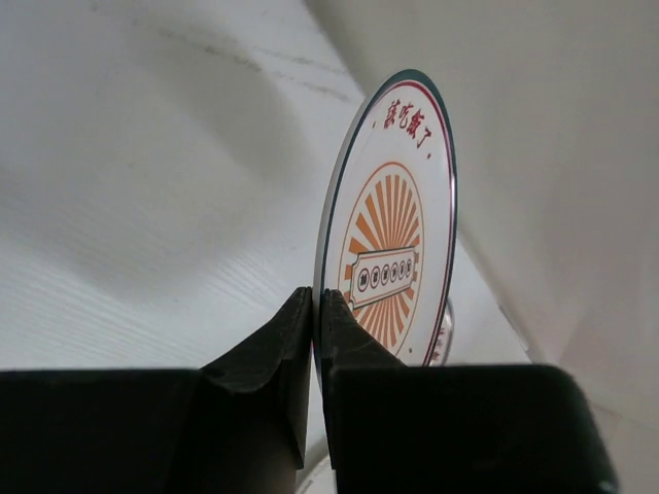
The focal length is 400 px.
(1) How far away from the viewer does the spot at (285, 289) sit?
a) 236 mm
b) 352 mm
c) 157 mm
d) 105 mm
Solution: b
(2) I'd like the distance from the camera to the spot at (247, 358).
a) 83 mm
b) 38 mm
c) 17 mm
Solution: a
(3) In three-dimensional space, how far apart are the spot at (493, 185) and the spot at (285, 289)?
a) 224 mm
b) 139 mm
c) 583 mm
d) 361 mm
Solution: a
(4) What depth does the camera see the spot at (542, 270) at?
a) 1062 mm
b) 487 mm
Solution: b
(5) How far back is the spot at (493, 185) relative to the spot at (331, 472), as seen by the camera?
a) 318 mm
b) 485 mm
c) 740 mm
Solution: a
